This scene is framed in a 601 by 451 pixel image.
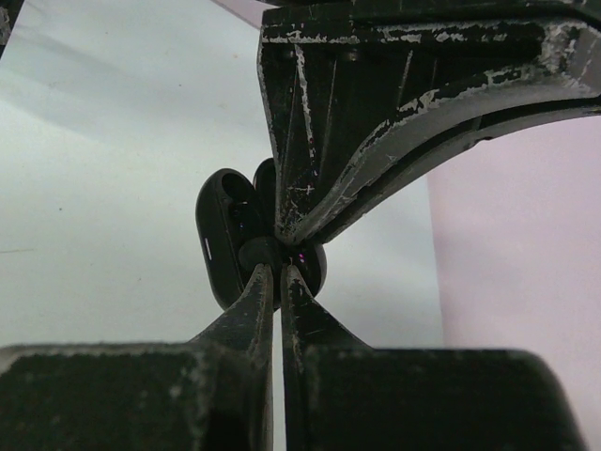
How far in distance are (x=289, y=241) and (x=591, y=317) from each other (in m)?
0.586

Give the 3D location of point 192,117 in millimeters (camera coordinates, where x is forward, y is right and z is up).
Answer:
(498, -136, 134)

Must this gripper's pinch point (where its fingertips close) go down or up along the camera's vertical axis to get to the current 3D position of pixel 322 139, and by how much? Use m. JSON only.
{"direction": "up", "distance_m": 0.046}

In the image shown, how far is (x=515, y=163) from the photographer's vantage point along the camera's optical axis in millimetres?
715

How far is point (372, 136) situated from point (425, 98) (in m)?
0.020

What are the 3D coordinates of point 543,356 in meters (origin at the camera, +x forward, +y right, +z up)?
(0.600, 0.352, -0.190)

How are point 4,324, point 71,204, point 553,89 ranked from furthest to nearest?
1. point 71,204
2. point 4,324
3. point 553,89

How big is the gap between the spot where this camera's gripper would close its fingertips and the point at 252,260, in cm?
1.3

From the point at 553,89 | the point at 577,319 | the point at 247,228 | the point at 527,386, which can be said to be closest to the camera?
the point at 527,386

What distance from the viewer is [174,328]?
408 millimetres

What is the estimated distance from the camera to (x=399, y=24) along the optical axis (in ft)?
0.307

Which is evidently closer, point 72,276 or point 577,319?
point 72,276

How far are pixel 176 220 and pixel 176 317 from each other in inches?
4.17

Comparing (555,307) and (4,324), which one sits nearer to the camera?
(4,324)

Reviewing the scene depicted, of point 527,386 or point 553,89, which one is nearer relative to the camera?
point 527,386

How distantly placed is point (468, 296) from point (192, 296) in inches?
19.44

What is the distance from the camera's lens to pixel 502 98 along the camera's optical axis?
0.285 ft

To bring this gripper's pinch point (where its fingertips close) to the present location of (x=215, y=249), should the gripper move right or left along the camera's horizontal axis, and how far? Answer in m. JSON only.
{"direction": "left", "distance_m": 0.027}

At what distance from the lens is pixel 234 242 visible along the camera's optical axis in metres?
0.162

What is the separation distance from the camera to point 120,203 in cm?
40.8

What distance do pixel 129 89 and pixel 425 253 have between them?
55.7 cm

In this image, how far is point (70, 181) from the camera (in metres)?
0.382

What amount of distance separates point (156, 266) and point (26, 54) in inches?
9.80

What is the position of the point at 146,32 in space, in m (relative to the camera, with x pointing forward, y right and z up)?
(0.491, -0.191, 0.240)

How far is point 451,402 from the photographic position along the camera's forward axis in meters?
0.032

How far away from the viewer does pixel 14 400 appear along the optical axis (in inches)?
1.19

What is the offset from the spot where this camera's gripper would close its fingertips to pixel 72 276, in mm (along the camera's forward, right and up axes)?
(211, -202, -29)
